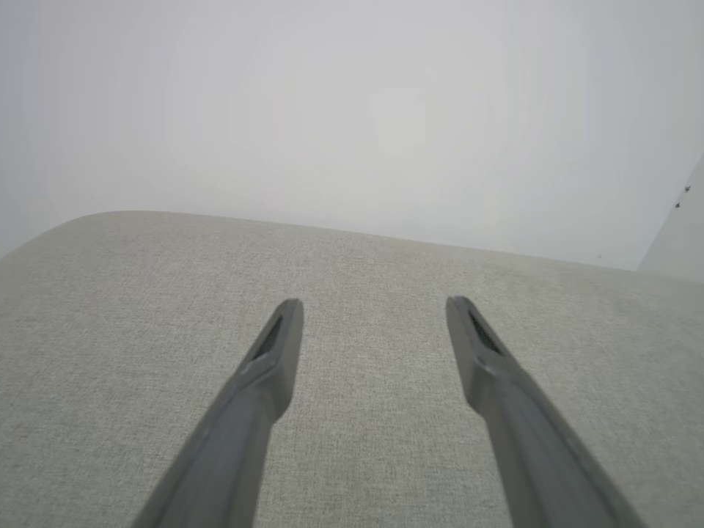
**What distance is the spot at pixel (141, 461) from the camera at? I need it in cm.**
It's 21.6 centimeters away.

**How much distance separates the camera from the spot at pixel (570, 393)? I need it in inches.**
Looks like 11.1 inches.

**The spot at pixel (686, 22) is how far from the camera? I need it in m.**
About 0.537 meters.

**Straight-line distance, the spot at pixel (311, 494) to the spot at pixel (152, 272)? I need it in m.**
Straight line: 0.277 meters.

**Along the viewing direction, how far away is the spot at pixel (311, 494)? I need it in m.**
I'd say 0.209 meters.

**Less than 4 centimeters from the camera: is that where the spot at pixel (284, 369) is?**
No.

